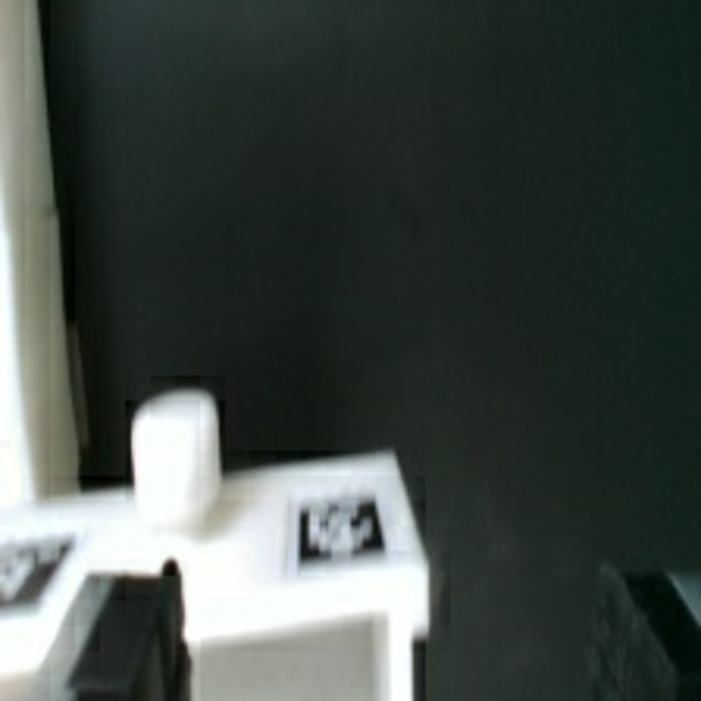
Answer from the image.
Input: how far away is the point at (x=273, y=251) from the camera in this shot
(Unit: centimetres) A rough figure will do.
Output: 18 cm.
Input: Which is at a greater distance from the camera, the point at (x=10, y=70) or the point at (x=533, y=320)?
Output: The point at (x=533, y=320).
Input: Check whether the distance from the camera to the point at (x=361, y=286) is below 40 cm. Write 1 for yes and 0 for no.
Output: 1
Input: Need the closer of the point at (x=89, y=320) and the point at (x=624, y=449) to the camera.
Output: The point at (x=89, y=320).
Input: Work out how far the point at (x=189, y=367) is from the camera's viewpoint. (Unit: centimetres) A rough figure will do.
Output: 18 cm.
